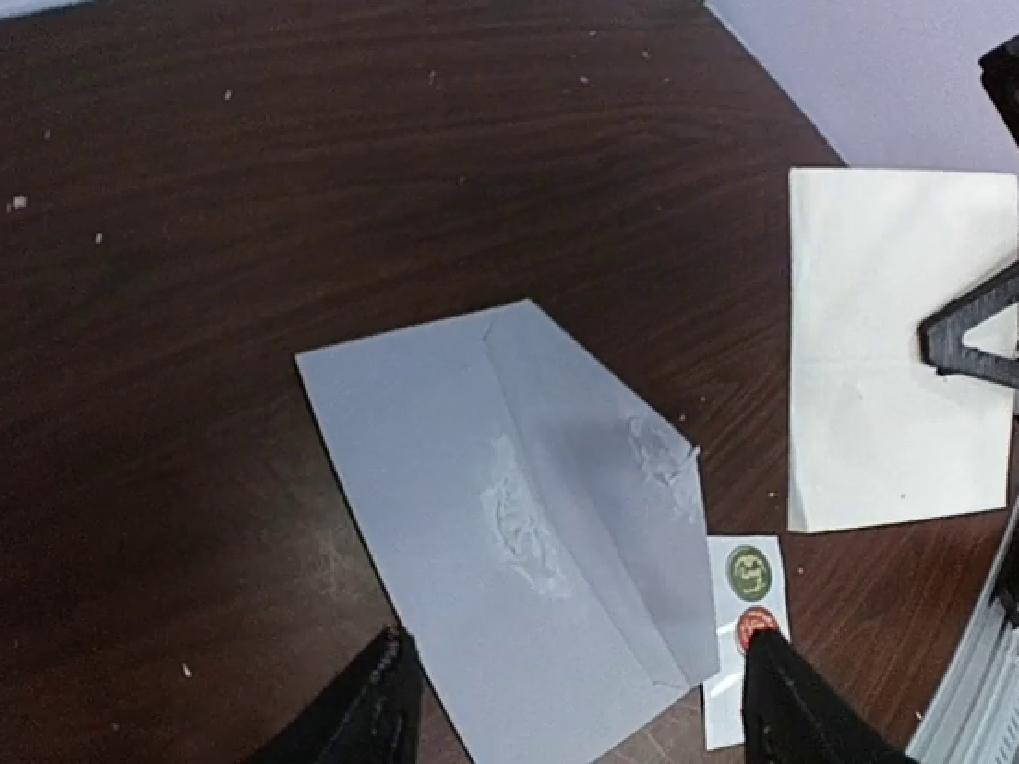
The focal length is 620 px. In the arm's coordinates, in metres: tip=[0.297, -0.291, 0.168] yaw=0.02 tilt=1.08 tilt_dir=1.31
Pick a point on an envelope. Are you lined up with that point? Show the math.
Envelope: pixel (525, 497)
Spot straight below the gripper: (389, 674)
Gap right in the picture ≈ 0.055 m
Gap up in the picture ≈ 0.087 m
Picture right, in the arm's axes = (cos(yaw), sin(yaw)) = (cos(0.02), sin(0.02)) = (1.000, 0.020)
Picture up, in the arm's axes = (-sin(yaw), cos(yaw)) = (-0.020, 1.000)
Move = gap right × picture right + gap up × picture up = 0.055 × (1.000, 0.020) + 0.087 × (-0.020, 1.000) = (0.053, 0.088) m
New position = tip + move = (0.297, -0.291) + (0.053, 0.088) = (0.350, -0.203) m
Distance to move = √(0.053² + 0.088²) = 0.103 m
Lined up (within 0.02 m)? 0.103 ≥ 0.02, so no
